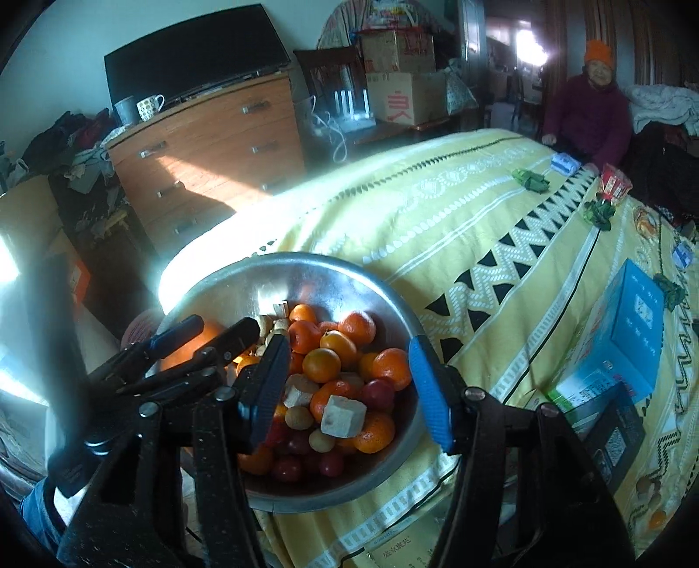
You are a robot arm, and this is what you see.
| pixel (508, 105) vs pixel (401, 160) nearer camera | pixel (401, 160) |
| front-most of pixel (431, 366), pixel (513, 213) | pixel (431, 366) |
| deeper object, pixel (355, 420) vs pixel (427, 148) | pixel (427, 148) |
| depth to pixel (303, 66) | 44.1 inches |
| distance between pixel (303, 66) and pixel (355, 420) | 62.7 inches |
